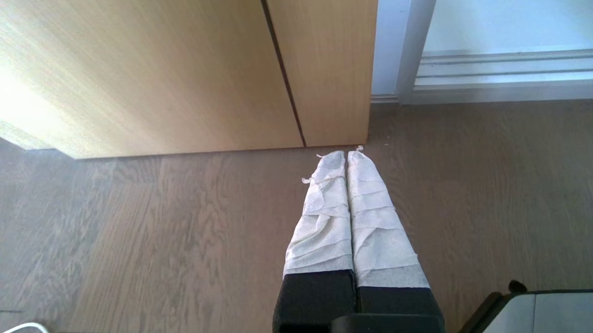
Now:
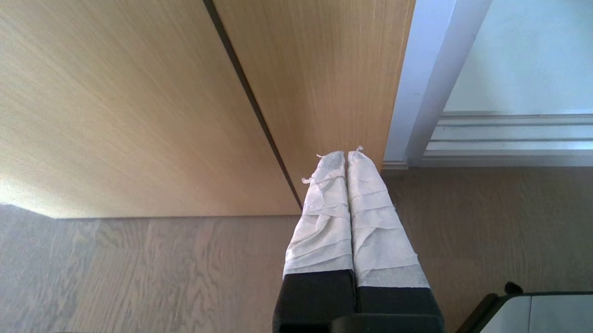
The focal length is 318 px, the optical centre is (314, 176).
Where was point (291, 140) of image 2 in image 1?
[292, 43]
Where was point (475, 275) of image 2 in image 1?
[460, 194]
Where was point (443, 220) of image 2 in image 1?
[431, 149]
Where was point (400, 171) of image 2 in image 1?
[393, 104]
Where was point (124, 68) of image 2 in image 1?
out of view
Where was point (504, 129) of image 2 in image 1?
[486, 65]
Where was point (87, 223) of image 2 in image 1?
[105, 162]
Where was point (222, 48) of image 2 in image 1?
out of view
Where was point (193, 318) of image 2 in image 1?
[205, 238]
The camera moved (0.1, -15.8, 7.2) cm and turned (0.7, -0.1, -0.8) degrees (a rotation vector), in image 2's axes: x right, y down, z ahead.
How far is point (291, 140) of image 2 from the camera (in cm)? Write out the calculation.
Match in image 1: (292, 43)
Lens distortion: small
Without the rotation = (292, 43) rotated by (-0.7, 0.1, 0.8) degrees = (294, 47)
Parallax in y = 47 − 140 = -93 px
Pixels from centre = 47 − 176 = -129 px
Depth = (focal length × move down − pixels from centre × move ahead) ÷ parallax = (318 × (-15.8) − (-129) × 7.2) ÷ (-93) = (-5024.4 − (-928.8)) ÷ (-93) = -4095.6 ÷ (-93) = 44.0 cm
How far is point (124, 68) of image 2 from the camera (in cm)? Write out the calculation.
Match in image 1: out of view, so can't triangulate
Depth ≈ 30.3 cm
